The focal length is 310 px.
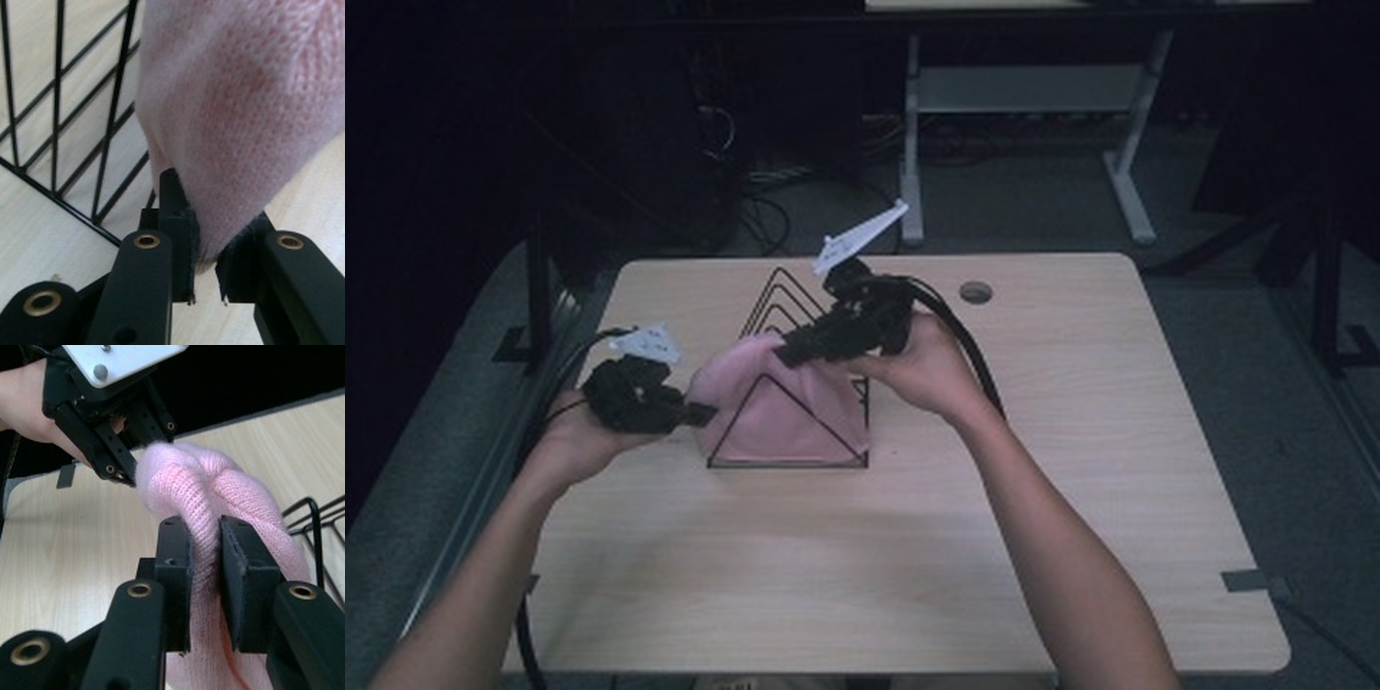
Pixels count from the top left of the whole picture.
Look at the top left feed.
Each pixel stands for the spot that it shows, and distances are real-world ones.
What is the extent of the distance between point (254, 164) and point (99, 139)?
0.18m

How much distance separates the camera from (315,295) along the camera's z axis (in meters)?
0.06

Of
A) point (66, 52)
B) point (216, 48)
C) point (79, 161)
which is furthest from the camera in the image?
point (66, 52)

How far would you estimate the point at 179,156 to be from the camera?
0.09 m

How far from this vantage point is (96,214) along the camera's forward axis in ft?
0.66

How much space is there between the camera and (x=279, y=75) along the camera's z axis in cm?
5.5

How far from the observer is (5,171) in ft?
0.71

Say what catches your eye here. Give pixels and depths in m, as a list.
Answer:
- knit (267, 101): 0.058 m

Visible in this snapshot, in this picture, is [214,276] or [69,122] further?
[69,122]

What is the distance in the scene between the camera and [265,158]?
6.5 centimetres

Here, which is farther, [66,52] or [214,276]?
[66,52]

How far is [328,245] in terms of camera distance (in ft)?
0.67

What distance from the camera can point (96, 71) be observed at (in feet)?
0.82

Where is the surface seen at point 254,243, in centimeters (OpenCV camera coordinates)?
(2.1, 1.8, 8.0)

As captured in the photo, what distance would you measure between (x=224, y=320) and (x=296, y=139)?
156 mm

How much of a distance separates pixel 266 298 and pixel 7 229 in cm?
18.1

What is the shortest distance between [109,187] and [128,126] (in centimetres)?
4.9

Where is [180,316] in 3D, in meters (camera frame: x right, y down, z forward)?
(0.005, 0.086, 0.185)
